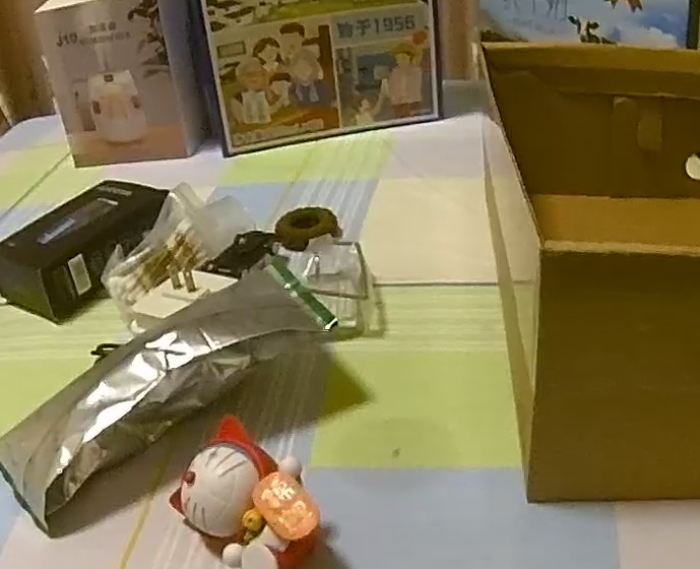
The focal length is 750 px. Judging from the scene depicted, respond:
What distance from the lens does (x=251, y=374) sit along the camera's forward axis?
1.431ft

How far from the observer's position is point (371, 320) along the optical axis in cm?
47.4

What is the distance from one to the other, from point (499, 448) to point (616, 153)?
1.027 feet

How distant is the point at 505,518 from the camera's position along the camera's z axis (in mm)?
324

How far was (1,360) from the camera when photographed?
1.594 ft

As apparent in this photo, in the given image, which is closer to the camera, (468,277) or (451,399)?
(451,399)

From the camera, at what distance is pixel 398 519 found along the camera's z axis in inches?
13.00

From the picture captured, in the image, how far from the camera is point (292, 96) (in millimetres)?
720

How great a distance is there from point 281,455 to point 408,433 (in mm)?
65

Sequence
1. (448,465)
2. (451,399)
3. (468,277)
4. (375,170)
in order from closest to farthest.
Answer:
(448,465)
(451,399)
(468,277)
(375,170)

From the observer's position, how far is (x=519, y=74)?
0.553 m

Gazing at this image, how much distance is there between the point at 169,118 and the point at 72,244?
24.8cm

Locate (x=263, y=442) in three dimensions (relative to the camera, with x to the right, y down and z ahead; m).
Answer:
(-0.044, 0.080, 0.384)

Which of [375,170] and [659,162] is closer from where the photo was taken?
[659,162]

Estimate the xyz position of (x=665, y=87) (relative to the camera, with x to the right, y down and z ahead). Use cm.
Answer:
(23.8, -16.1, 54.0)

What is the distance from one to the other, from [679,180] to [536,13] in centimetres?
26.0

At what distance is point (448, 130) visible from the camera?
74.5 centimetres

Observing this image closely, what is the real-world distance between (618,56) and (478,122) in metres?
0.234

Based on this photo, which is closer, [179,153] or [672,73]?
[672,73]

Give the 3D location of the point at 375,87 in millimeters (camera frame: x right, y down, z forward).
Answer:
(25, -195, 737)

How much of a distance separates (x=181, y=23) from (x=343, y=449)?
0.495 metres

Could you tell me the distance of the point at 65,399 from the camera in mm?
372

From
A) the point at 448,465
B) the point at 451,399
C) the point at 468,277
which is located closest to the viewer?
the point at 448,465
